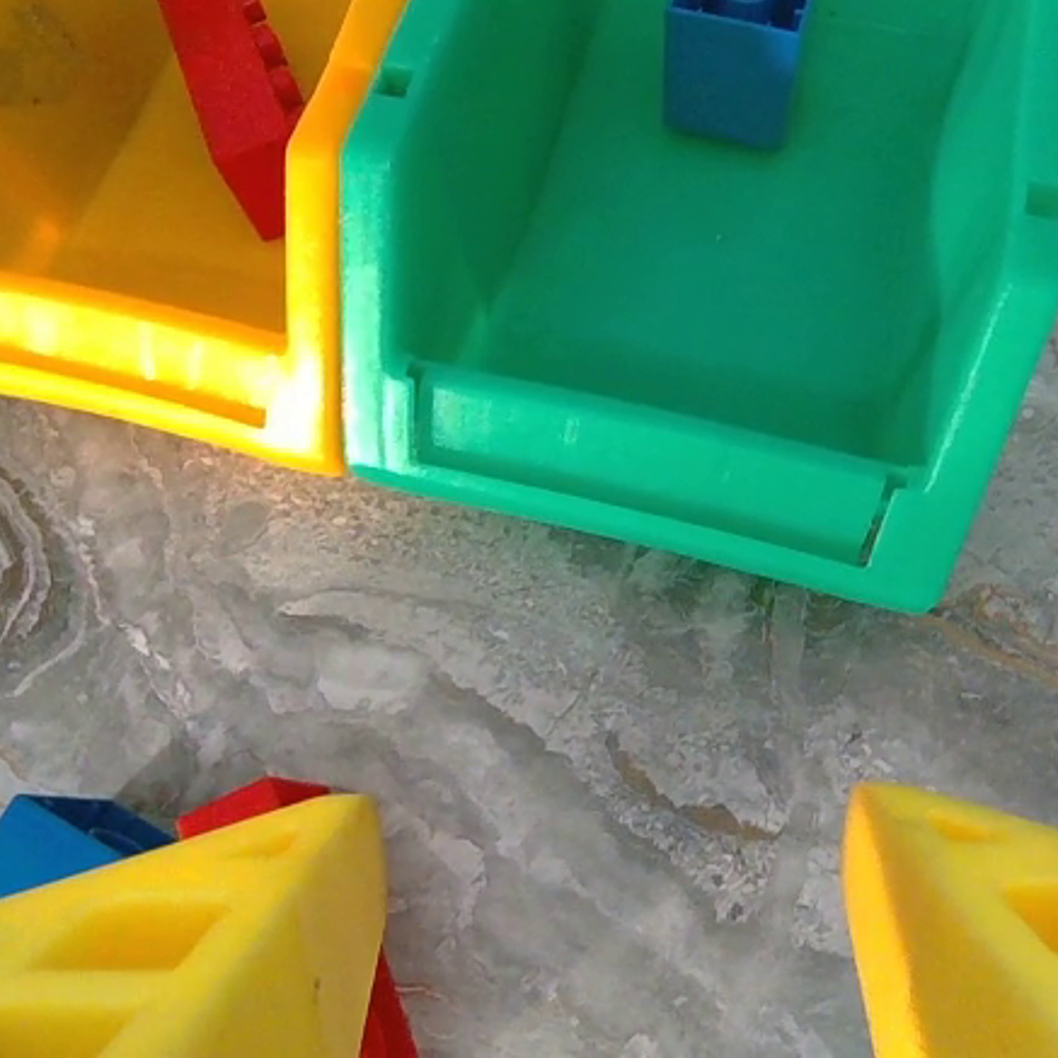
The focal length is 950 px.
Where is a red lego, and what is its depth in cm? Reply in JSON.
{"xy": [243, 88], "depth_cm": 22.8}
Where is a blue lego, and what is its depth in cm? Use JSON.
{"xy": [737, 15], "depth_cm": 21.9}
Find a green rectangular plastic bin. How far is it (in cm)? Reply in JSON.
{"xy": [630, 330], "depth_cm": 23.3}
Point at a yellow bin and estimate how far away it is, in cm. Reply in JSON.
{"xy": [37, 236], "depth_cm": 24.4}
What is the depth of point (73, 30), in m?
0.239
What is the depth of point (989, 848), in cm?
7.5
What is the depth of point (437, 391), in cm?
18.2
